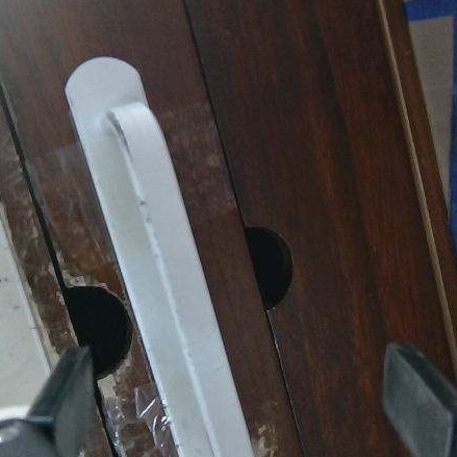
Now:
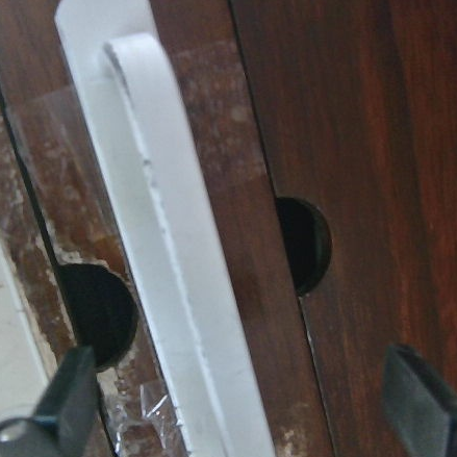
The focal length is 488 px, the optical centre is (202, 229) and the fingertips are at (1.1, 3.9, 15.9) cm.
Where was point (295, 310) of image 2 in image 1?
[263, 321]
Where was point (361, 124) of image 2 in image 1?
[313, 166]
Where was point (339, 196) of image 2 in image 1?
[297, 225]
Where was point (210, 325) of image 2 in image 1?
[194, 331]
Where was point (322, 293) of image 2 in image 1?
[286, 306]
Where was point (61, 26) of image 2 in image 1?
[70, 96]
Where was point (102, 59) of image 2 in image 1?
[105, 123]
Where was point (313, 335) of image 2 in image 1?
[280, 342]
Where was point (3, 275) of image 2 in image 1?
[19, 298]
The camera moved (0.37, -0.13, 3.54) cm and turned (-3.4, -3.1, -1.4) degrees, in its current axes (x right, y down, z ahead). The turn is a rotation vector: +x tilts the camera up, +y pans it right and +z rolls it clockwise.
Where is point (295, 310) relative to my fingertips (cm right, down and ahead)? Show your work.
In image 1: (263, 321)
Lens distortion: small, but the parallax is too slight for a reliable depth
Depth by eye ~ 18.3 cm
Right of the camera = (x - centre x) * depth / focal length = (295 - 202) * 18.3 / 488 = 3.5 cm
Down from the camera = (y - centre y) * depth / focal length = (310 - 229) * 18.3 / 488 = 3.0 cm
Offset = (right, down, depth) - fingertips = (3.5, 3.0, 18.3) - (1.1, 3.9, 15.9) = (2.4, -0.9, 2.4) cm
Would closing now pinch that exact spot? no
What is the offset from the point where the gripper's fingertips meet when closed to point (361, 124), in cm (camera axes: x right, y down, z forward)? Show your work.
In image 1: (313, 166)
Lens distortion: small
Without the rotation = (313, 166) rotated by (3.4, 3.1, 1.4) degrees = (344, 138)
Disparity in x = 344 - 361 = -17 px
Pixels from centre = 344 - 202 = 142 px
Depth = (focal length * move right - pixels from centre * move ahead) / disparity = (488 * 0.37 - 142 * 3.54) / (-17) = (180.56 - 502.68) / (-17) = -322.12 / (-17) = 18.9 cm
Right of the camera = (x - centre x) * depth / focal length = (361 - 202) * 18.9 / 488 = 6.2 cm
Down from the camera = (y - centre y) * depth / focal length = (124 - 229) * 18.9 / 488 = -4.1 cm
Offset = (right, down, depth) - fingertips = (6.2, -4.1, 18.9) - (1.1, 3.9, 15.9) = (5.1, -8.0, 3.0) cm
Would closing now pinch that exact spot? no
